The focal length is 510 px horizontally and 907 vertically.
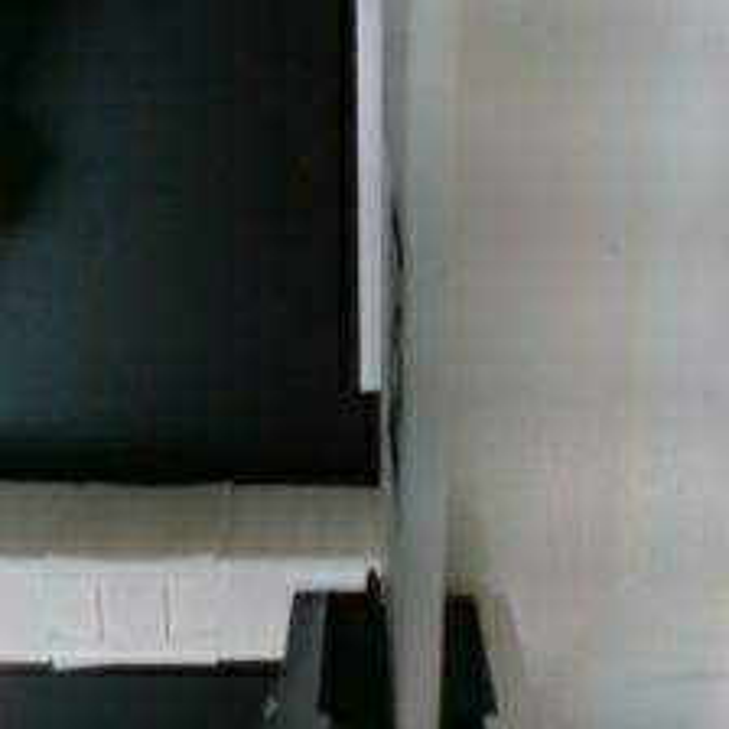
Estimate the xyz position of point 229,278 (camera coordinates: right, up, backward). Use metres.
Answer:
(-0.048, 0.015, -0.176)

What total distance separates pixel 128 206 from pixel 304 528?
8.3 cm

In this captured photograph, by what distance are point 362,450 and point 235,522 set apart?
0.047m

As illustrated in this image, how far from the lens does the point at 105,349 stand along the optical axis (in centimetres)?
17.7

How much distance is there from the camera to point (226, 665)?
0.657 feet

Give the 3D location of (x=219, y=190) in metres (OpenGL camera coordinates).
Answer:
(-0.050, 0.031, -0.171)

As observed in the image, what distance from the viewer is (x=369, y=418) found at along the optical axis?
7.36 inches

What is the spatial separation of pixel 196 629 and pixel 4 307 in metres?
0.089

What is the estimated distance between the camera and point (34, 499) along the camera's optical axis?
0.571 feet

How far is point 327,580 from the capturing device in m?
0.164

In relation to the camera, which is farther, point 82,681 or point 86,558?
point 82,681

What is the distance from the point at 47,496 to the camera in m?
0.176

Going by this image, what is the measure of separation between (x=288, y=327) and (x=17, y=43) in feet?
0.317

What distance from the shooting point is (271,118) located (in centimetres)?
16.9

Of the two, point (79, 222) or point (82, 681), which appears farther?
point (82, 681)

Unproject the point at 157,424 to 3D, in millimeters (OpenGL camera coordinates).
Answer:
(-75, -13, -182)

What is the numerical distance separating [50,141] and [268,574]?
0.343 feet

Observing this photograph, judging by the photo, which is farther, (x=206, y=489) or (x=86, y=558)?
(x=206, y=489)

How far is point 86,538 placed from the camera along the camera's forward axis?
0.163 m

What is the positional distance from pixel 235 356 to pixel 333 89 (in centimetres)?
6.2

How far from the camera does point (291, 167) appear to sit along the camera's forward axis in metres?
0.172
